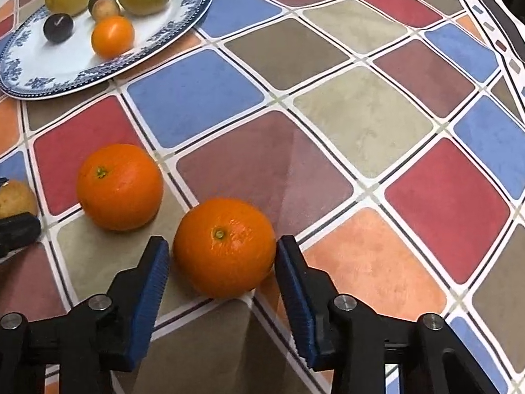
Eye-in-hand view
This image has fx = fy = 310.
What's the minimum gripper opening that fits around the orange at [223, 246]? Use cm. No need to be exact. Digits only. 4
dist the orange at [223, 246] to the blue-and-white plate at [34, 67]? Use cm. No need to be exact. Digits only. 23
What's the depth to the orange at [223, 246]? Use cm. No need to be exact. Digits only. 10
